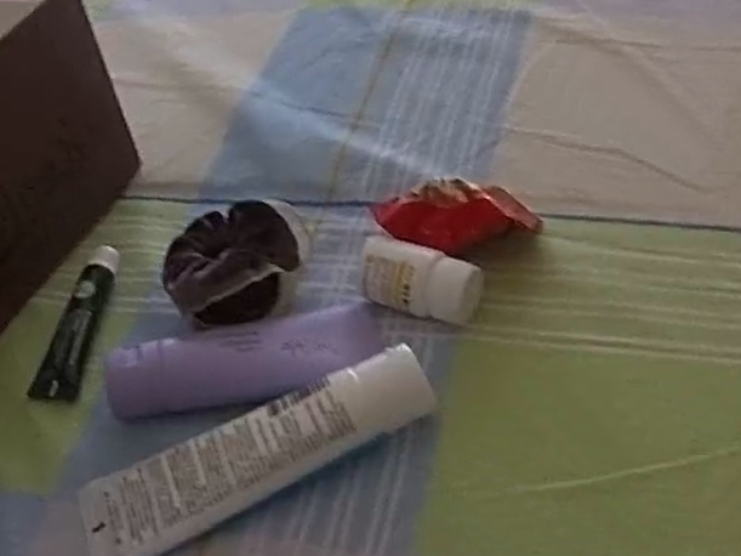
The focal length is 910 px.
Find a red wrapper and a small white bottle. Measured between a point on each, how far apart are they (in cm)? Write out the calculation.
Red wrapper: at (451, 214), depth ≈ 37.6 cm
Small white bottle: at (422, 279), depth ≈ 36.2 cm
Difference in the image plane ≈ 3.3 cm
Depth difference = 37.6 - 36.2 = 1.4 cm
Straight-line distance = √(difference in the image plane² + depth difference²) = √(3.3² + 1.4²) = 3.6 cm
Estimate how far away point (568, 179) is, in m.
0.41
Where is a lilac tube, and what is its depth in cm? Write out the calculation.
Pixel: (241, 362)
Edges: (105, 392), (391, 335)
Span in pixels = √((391 - 105)² + (392 - 335)²) = 292 px
Physical span ≈ 11.9 cm
Depth = focal length × physical span / span in pixels = 910 × 11.9 / 292 = 37.1 cm
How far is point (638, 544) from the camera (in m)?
0.30
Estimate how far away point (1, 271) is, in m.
0.41
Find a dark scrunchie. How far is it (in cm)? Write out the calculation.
Pixel: (234, 260)
Edges: (161, 272), (304, 255)
Span in pixels = √((304 - 161)² + (272 - 255)²) = 144 px
Physical span ≈ 6.3 cm
Depth = focal length × physical span / span in pixels = 910 × 6.3 / 144 = 39.8 cm
